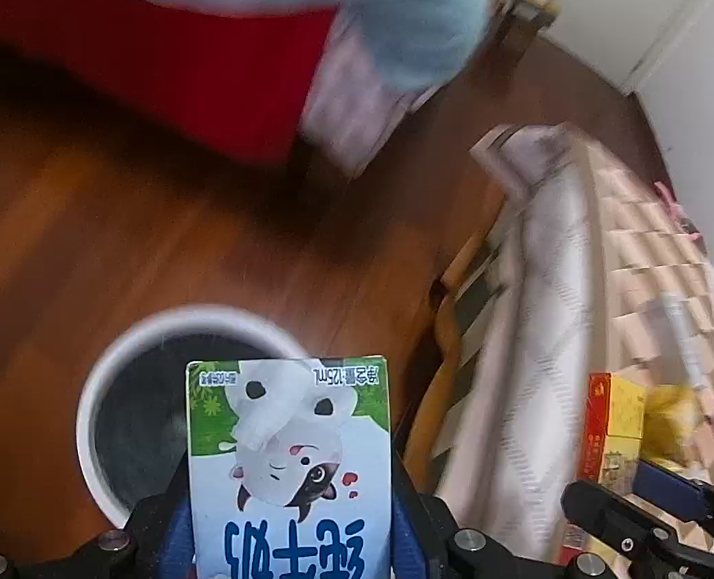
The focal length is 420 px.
Do you have the wooden floor in sight? Format: JSON

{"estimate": true}

Give the pixel coordinates of a round white trash bin. Format: JSON

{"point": [107, 391]}

Point to a small milk carton, then give the depth in centimetres. Format: JSON

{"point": [286, 542], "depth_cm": 8.4}

Tell me the distance from the viewpoint to the spot at x=27, y=149. Report lengths in centimetres. Format: JSON

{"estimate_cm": 73.8}

